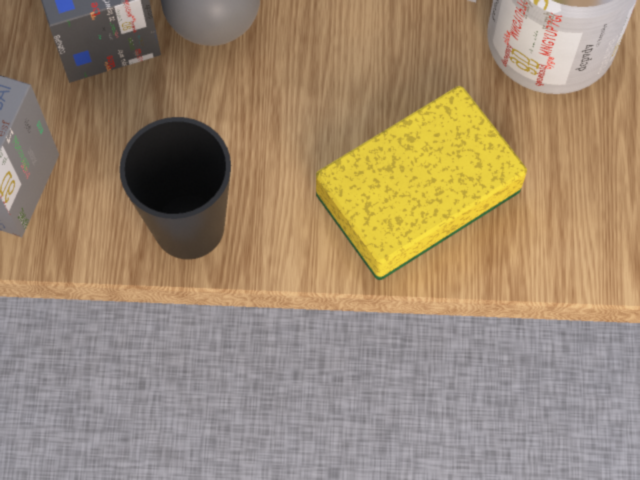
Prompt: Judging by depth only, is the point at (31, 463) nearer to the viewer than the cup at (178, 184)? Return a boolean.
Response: False

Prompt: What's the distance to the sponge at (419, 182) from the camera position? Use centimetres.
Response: 91.1

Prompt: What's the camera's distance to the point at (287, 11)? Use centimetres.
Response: 99.5

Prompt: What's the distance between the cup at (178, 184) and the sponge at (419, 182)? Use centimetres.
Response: 15.4

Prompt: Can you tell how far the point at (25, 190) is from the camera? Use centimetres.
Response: 91.2

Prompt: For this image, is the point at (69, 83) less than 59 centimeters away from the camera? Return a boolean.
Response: False

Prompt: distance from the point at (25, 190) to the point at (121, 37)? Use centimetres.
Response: 12.0

